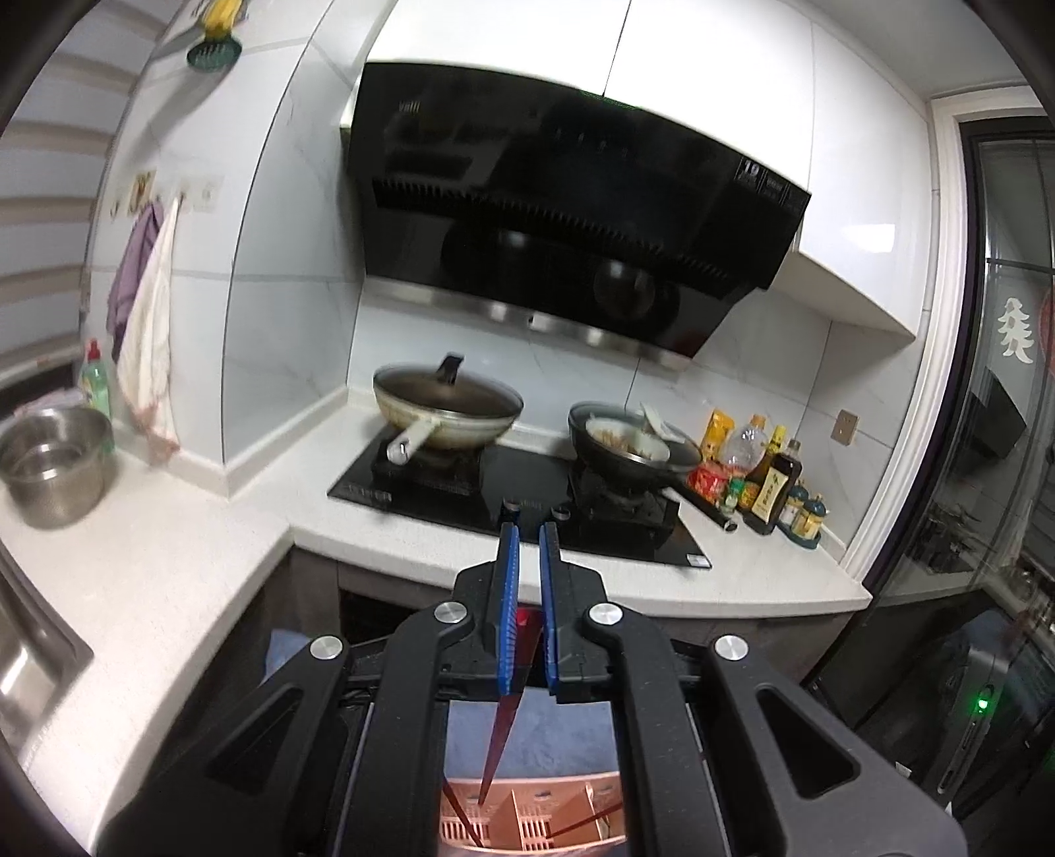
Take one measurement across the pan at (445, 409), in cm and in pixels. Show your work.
Actual size ≈ 17.5 cm
Opposite edges: (441, 362), (459, 449)
Size in pixels = sqrt((459 - 441)^2 + (449 - 362)^2) = 89 px
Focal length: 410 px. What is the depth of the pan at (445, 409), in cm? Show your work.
Distance = focal length * actual size / size in pixels = 410 * 17.5 / 89 = 80.6 cm
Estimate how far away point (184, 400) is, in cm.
48.8
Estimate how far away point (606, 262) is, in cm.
84.9
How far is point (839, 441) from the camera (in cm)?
98.1
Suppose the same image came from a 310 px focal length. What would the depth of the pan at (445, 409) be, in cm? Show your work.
Distance = focal length * actual size / size in pixels = 310 * 17.5 / 89 = 61.0 cm
